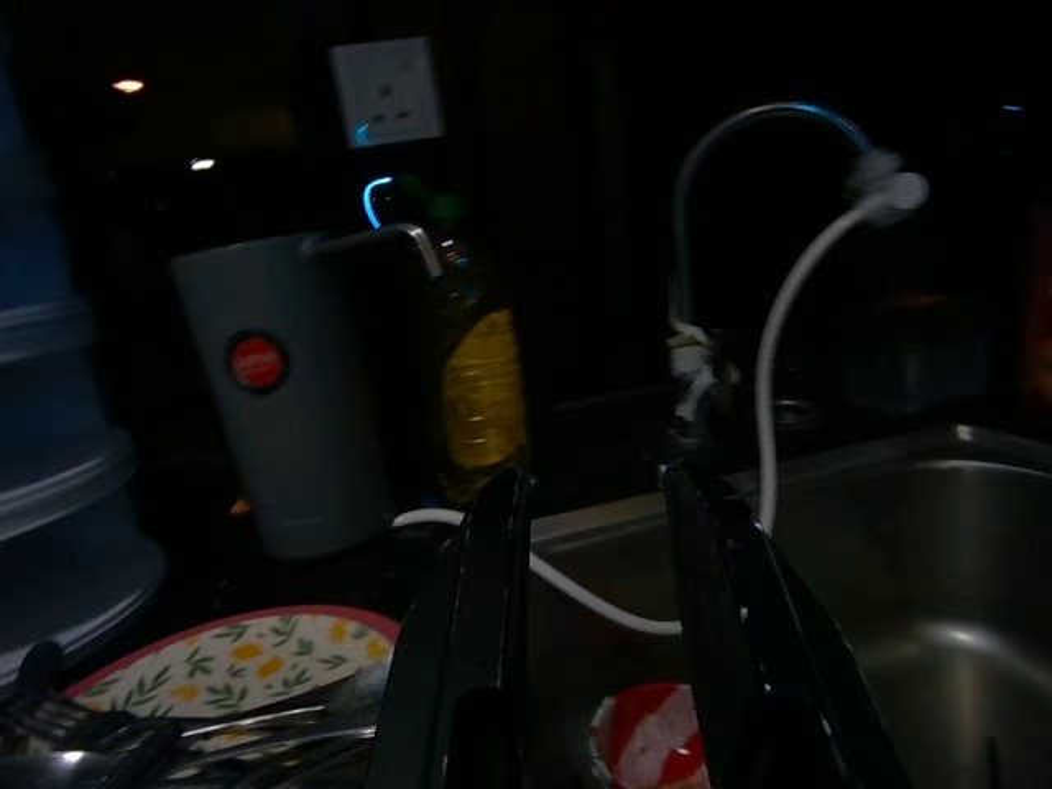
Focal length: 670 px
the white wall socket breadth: 8 cm
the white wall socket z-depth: 55 cm
